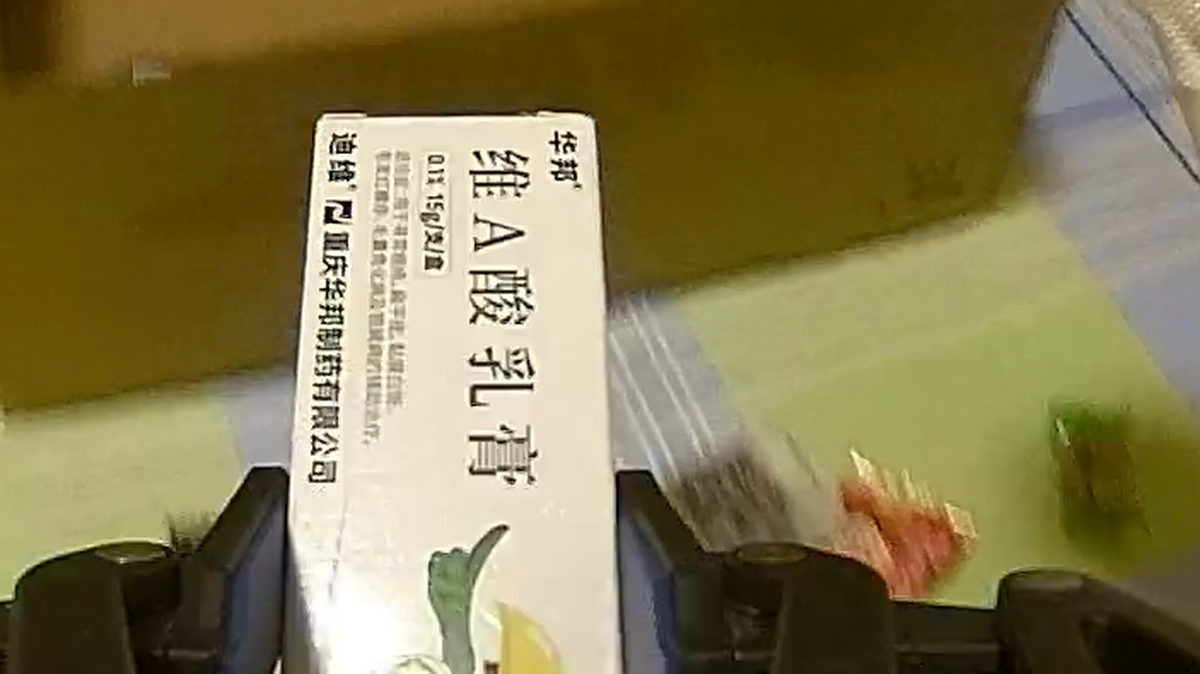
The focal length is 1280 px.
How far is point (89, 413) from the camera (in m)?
0.37
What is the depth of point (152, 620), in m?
0.10
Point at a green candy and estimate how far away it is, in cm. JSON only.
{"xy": [1095, 451], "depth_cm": 34.2}
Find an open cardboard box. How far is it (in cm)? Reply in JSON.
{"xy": [490, 38], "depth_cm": 29.6}
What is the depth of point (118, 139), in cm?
29.1
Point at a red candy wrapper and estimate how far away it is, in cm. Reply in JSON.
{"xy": [900, 521], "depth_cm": 33.1}
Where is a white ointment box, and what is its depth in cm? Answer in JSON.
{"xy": [453, 400], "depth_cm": 14.8}
